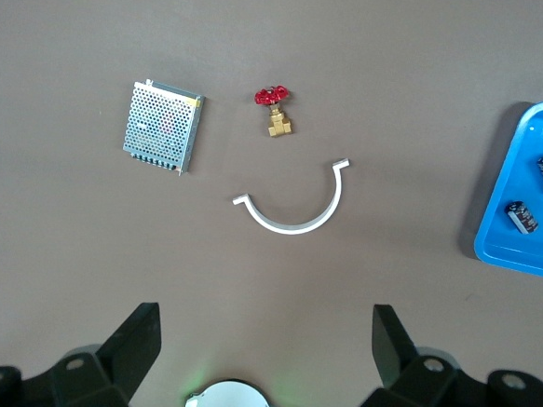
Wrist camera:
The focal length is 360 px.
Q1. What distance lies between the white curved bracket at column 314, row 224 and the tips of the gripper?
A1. ~0.433 m.

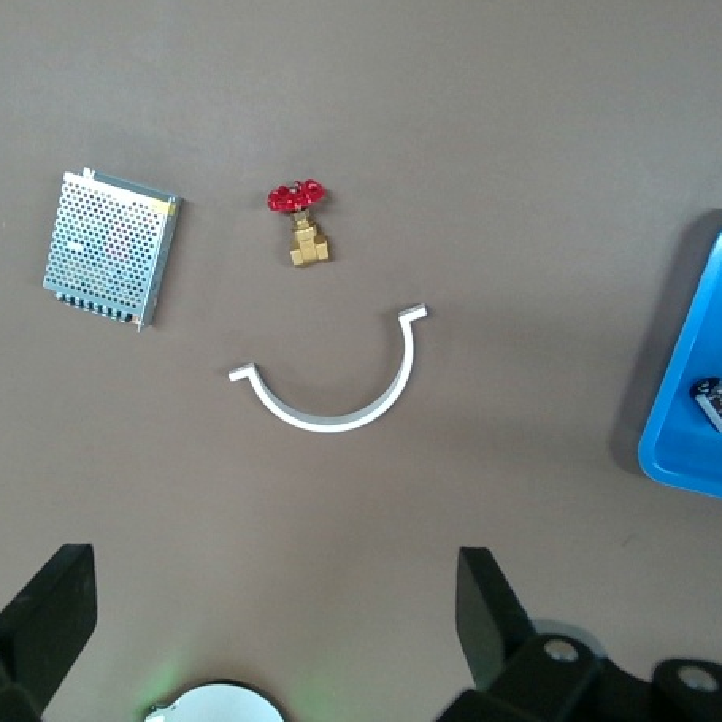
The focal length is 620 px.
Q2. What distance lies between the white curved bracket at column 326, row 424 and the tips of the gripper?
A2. ~0.442 m.

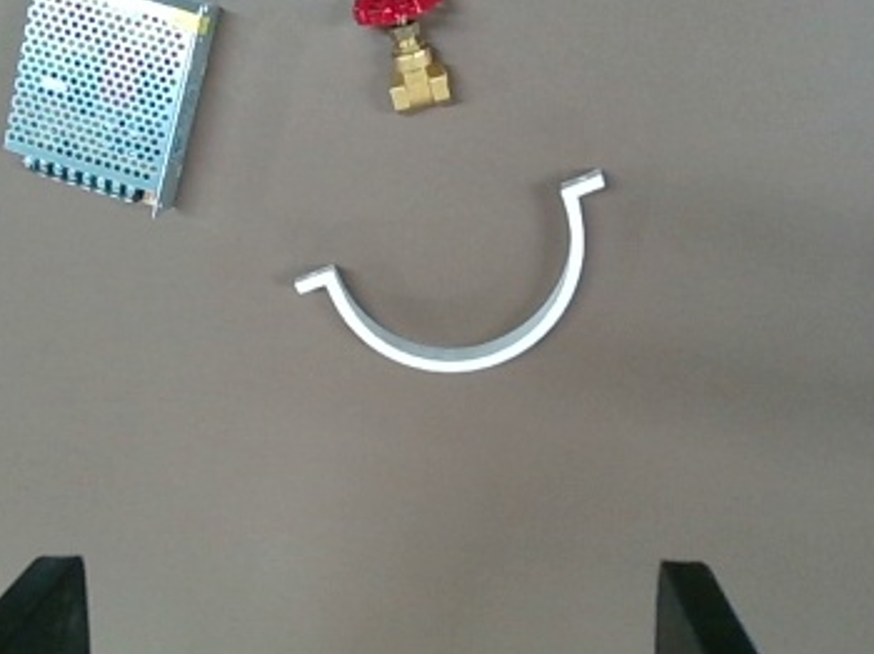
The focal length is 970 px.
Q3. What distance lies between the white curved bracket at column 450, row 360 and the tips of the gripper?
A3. ~0.444 m.

